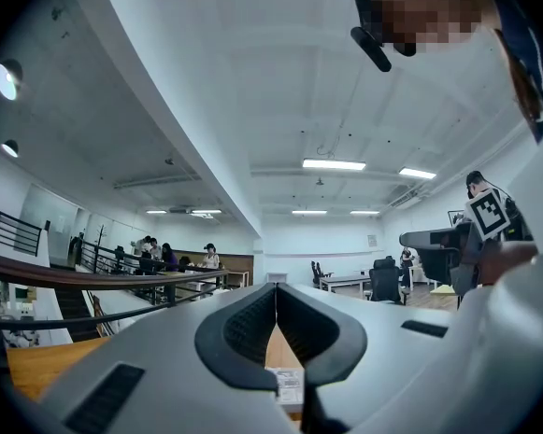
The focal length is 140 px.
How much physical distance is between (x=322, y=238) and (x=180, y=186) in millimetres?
6156

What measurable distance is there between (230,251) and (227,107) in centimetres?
564.4

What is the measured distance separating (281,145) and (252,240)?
14.446 feet

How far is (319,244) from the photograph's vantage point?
604.6 centimetres

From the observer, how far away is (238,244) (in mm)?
6362

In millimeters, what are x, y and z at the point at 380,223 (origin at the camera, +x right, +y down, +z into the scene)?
(5505, 334, 6024)

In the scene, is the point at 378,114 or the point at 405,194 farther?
the point at 405,194

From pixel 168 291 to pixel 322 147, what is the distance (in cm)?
387.7

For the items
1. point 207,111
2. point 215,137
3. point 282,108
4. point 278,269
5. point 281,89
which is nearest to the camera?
point 207,111

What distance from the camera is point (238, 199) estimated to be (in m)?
2.882

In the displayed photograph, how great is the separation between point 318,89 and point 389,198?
5.549 meters

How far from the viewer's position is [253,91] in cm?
201.1

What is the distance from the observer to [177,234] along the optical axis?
256.46 inches

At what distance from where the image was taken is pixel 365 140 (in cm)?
277.5

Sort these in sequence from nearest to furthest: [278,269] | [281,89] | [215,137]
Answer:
[215,137] < [281,89] < [278,269]

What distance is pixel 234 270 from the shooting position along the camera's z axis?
615.0 centimetres

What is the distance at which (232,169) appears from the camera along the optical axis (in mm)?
2430

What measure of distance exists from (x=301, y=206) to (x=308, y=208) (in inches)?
12.67

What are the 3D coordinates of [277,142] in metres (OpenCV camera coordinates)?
(0.124, -1.768, 3.097)

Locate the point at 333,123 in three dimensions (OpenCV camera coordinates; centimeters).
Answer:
(129.6, -199.4, 252.2)

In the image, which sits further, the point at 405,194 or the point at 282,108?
the point at 405,194

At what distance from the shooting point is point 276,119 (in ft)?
8.373

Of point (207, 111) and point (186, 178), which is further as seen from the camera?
point (186, 178)
